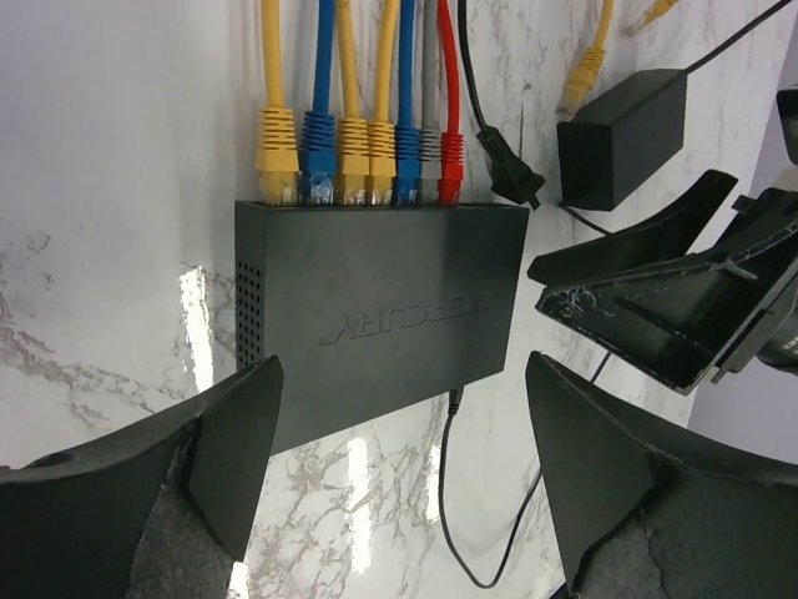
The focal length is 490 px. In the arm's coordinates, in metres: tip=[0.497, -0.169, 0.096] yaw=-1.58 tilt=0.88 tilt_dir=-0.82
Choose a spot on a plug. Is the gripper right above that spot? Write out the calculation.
Plug: at (514, 180)
Spot straight below the gripper: (306, 316)
Error right in the image ≈ 0.129 m
Error up in the image ≈ 0.044 m
Image right, in the arm's axes = (cos(yaw), sin(yaw)) = (cos(-1.58), sin(-1.58)) = (-0.009, -1.000)
Image up, in the arm's axes = (-sin(yaw), cos(yaw)) = (1.000, -0.009)
Move = error right × image right + error up × image up = 0.129 × (-0.009, -1.000) + 0.044 × (1.000, -0.009) = (0.043, -0.129) m
Goal = tip + move = (0.497, -0.169) + (0.043, -0.129) = (0.540, -0.298) m
Length of the move = √(0.043² + (-0.129)²) = 0.136 m
Lined up (within 0.02 m)? 0.136 ≥ 0.02, so no
